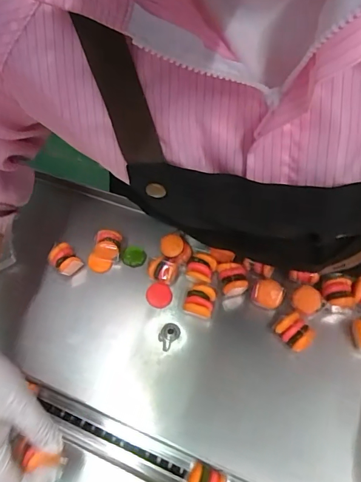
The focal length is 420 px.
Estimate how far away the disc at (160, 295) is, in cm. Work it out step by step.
Edge pixels: (159, 281), (159, 309)
True span ≈ 3.2 cm
Span in pixels = 309 - 281 = 28 px
Depth = focal length * true span / span in pixels = 420 * 3.2 / 28 = 48.0 cm
